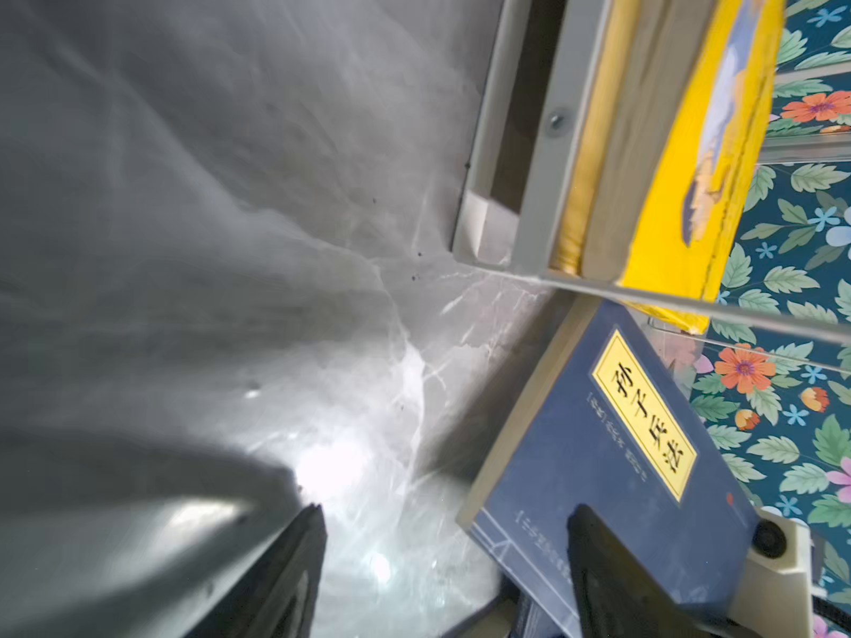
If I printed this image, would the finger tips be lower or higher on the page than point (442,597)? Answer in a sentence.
In the image, the finger tips appear higher than point (442,597).
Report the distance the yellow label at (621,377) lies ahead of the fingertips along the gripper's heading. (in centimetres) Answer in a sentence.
The forward distance from the fingertips along the tool axis to the yellow label at (621,377) is 7.1 cm.
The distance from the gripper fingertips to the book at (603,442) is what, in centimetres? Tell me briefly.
The book at (603,442) sits 8.7 cm from the gripper's fingertips.
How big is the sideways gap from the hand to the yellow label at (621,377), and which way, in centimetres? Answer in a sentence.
To be in line with the yellow label at (621,377), the fingertips should slide 7.6 cm to the right.
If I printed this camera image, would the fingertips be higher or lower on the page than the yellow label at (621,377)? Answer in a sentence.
In the camera image, the fingertips appear lower than the yellow label at (621,377).
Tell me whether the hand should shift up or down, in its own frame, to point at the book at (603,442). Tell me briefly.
Move down.
